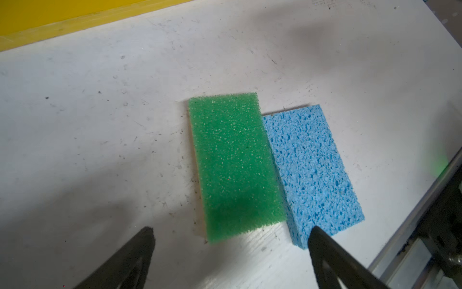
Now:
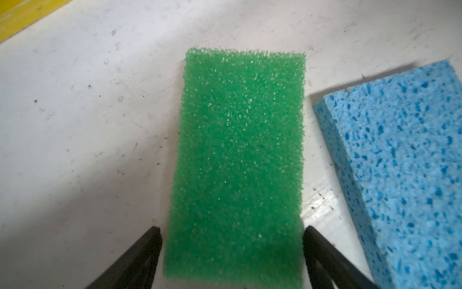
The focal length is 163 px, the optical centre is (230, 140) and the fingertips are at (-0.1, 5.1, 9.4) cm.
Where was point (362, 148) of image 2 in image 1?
[279, 147]
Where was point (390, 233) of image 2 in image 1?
[293, 193]
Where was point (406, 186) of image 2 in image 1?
[300, 168]
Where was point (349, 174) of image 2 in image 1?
[273, 161]
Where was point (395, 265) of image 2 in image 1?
[295, 210]
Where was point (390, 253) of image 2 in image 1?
[293, 204]
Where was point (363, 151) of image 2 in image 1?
[280, 148]
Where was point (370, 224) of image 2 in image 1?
[283, 188]
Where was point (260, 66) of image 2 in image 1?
[235, 103]
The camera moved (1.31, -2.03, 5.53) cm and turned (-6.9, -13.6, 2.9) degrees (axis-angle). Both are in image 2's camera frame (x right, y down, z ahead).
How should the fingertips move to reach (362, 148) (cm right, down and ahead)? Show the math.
Match in image 1: (279, 147)
Lens distortion: small
With the camera's turn undone = (279, 147) rotated by (6.9, 13.6, -2.9) degrees = (325, 123)
Parallax in x = 325 − 362 = -37 px
Pixels from centre = 325 − 230 = 95 px
Depth = (focal length × move right − pixels from centre × move ahead) / parallax = (163 × 1.31 − 95 × 5.53) / (-37) = (213.53 − 525.35) / (-37) = -311.82 / (-37) = 8.4 cm
Right of the camera = (x − centre x) × depth / focal length = (362 − 230) × 8.4 / 163 = 6.8 cm
Down from the camera = (y − centre y) × depth / focal length = (148 − 140) × 8.4 / 163 = 0.4 cm
Offset = (right, down, depth) − fingertips = (6.8, 0.4, 8.4) − (-0.1, 5.1, 9.4) = (6.9, -4.7, -1.0) cm
Would closing now pinch that exact spot? no
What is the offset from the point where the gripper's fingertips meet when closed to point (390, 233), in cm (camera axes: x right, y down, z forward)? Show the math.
Match in image 1: (293, 193)
Lens distortion: small
With the camera's turn undone = (293, 193) rotated by (6.9, 13.6, -2.9) degrees = (342, 173)
Parallax in y = 173 − 233 = -60 px
Pixels from centre = 173 − 140 = 33 px
Depth = (focal length × move down − pixels from centre × move ahead) / parallax = (163 × (-2.03) − 33 × 5.53) / (-60) = (-330.89 − 182.49) / (-60) = -513.38 / (-60) = 8.6 cm
Right of the camera ≈ 8.4 cm
Down from the camera ≈ 4.6 cm
Offset = (right, down, depth) − fingertips = (8.4, 4.6, 8.6) − (-0.1, 5.1, 9.4) = (8.5, -0.5, -0.8) cm
Would closing now pinch that exact spot? no
